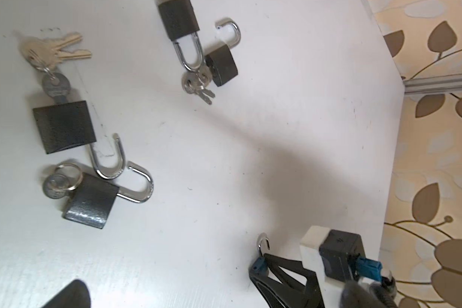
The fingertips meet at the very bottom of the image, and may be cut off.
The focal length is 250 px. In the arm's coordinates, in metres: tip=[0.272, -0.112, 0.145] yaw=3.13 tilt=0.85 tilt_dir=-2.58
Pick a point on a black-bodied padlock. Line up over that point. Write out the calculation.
Black-bodied padlock: pixel (93, 193)
Going straight down, the gripper lands at: (96, 222)
Error right in the image ≈ -0.001 m
Error up in the image ≈ 0.020 m
Image right, in the arm's axes = (cos(yaw), sin(yaw)) = (cos(3.13), sin(3.13)) = (-1.000, 0.012)
Image up, in the arm's axes = (-sin(yaw), cos(yaw)) = (-0.012, -1.000)
Move = error right × image right + error up × image up = -0.001 × (-1.000, 0.012) + 0.020 × (-0.012, -1.000) = (0.001, -0.020) m
Goal = tip + move = (0.272, -0.112) + (0.001, -0.020) = (0.273, -0.132) m
Length of the move = √(0.001² + (-0.020)²) = 0.02002 m
Already lined up (within 0.02 m)? 0.02002 ≥ 0.02, so no
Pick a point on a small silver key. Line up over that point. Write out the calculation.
Small silver key: pixel (55, 82)
Going straight down, the gripper lands at: (96, 222)
Error right in the image ≈ -0.021 m
Error up in the image ≈ 0.091 m
Image right, in the arm's axes = (cos(yaw), sin(yaw)) = (cos(3.13), sin(3.13)) = (-1.000, 0.012)
Image up, in the arm's axes = (-sin(yaw), cos(yaw)) = (-0.012, -1.000)
Move = error right × image right + error up × image up = -0.021 × (-1.000, 0.012) + 0.091 × (-0.012, -1.000) = (0.020, -0.091) m
Goal = tip + move = (0.272, -0.112) + (0.020, -0.091) = (0.292, -0.203) m
Length of the move = √(0.020² + (-0.091)²) = 0.093 m
Already lined up (within 0.02 m)? 0.093 ≥ 0.02, so no
